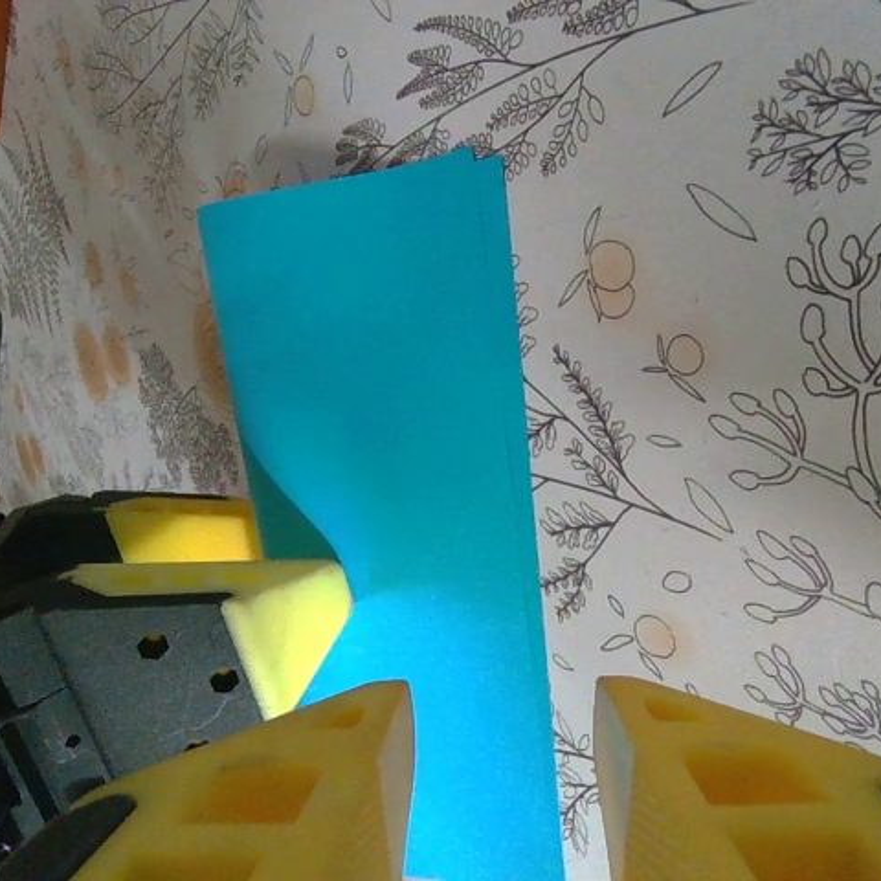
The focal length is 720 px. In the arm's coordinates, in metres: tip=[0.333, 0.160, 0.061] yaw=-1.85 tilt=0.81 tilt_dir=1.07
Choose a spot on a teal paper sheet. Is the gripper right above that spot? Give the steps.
Teal paper sheet: pixel (366, 289)
Going straight down, the gripper lands at: (701, 584)
Gap right in the image ≈ -0.083 m
Gap up in the image ≈ 0.049 m
Image right, in the arm's axes = (cos(yaw), sin(yaw)) = (cos(-1.85), sin(-1.85)) = (-0.276, -0.961)
Image up, in the arm's axes = (-sin(yaw), cos(yaw)) = (0.961, -0.276)
Move = gap right × image right + gap up × image up = -0.083 × (-0.276, -0.961) + 0.049 × (0.961, -0.276) = (0.070, 0.066) m
New position = tip + move = (0.333, 0.160) + (0.070, 0.066) = (0.403, 0.226) m
Length of the move = √(0.070² + 0.066²) = 0.096 m
Lined up (within 0.02 m)? 0.096 ≥ 0.02, so no
